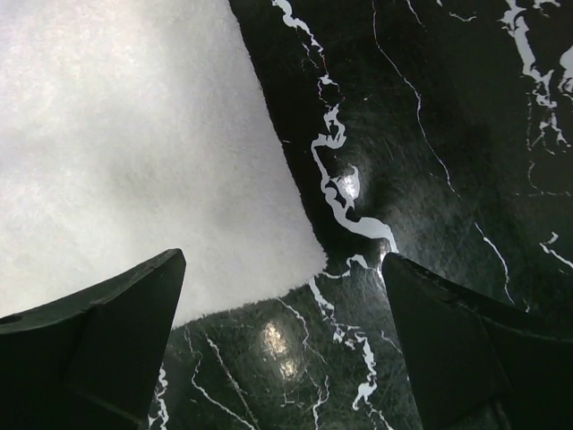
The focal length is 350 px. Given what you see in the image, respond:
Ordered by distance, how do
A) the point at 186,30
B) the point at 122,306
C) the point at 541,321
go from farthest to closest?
1. the point at 186,30
2. the point at 122,306
3. the point at 541,321

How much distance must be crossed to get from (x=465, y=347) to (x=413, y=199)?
12.5 cm

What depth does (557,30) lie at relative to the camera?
17.8cm

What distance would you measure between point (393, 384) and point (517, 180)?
14.2 cm

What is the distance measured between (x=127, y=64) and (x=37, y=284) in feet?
0.493

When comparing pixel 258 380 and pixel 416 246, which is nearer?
pixel 416 246

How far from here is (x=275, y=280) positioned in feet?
0.693

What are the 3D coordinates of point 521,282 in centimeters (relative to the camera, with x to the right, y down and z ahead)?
(13.6, 3.7, 20.1)

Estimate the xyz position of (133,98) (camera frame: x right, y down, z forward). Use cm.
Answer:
(-8.7, -6.8, 19.6)

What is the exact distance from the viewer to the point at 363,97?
191 millimetres

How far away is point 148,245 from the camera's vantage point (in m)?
0.212

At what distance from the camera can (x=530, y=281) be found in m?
0.201

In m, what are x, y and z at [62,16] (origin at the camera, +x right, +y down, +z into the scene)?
(-0.125, -0.112, 0.191)

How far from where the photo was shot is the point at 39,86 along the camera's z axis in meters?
0.199

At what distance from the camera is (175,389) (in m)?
0.230

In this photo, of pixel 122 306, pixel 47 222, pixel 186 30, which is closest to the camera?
pixel 122 306

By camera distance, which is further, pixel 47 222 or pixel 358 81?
pixel 47 222

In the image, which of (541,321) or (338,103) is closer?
(541,321)

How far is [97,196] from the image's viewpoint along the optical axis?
0.208 m

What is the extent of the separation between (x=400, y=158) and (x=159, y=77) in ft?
0.464

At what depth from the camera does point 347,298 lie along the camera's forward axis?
211 mm

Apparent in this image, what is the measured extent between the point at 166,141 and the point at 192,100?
0.028 metres

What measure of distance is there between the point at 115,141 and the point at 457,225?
0.203 m
